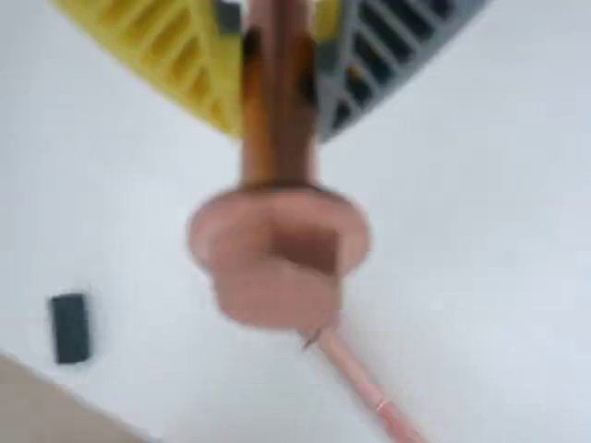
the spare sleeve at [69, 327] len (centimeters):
4.8
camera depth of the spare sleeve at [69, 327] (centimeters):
30.0
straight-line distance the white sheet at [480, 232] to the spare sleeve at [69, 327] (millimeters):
362
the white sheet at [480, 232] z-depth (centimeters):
40.5
